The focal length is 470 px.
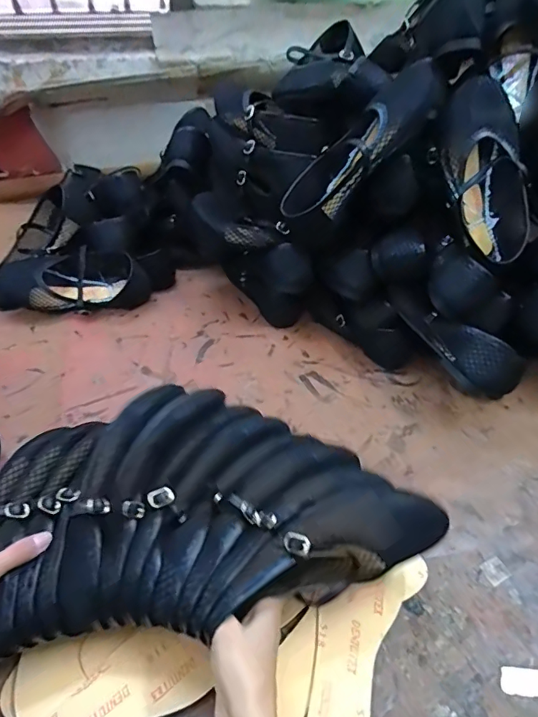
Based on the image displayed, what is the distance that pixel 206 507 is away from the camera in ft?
1.375

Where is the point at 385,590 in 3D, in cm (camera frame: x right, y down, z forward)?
(11.4, 22.8, 45.9)

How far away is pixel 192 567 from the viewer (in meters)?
0.380

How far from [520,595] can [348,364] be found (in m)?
0.349

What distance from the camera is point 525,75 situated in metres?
0.691

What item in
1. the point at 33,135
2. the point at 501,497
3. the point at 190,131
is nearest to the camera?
the point at 501,497

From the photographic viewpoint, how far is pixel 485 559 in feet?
1.633

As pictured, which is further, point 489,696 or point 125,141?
point 125,141

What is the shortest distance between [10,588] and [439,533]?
1.224 feet

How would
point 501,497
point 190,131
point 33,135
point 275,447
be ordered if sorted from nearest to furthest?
point 275,447, point 501,497, point 190,131, point 33,135

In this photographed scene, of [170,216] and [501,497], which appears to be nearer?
[501,497]

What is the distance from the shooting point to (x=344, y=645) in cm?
42.1

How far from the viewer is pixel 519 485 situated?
0.561 m

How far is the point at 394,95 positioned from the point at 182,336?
0.424 meters

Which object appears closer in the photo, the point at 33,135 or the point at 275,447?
the point at 275,447

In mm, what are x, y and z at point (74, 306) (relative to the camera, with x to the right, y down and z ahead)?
(-314, -83, 754)

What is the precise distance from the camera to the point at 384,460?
0.584 metres

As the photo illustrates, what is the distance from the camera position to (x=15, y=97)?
89.2 cm

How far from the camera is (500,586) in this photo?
0.478m

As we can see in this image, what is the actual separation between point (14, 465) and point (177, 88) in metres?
0.850

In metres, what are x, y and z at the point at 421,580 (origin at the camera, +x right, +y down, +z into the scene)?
(0.154, 0.224, 0.474)

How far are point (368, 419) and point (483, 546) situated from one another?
19.8cm

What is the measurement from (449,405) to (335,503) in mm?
290
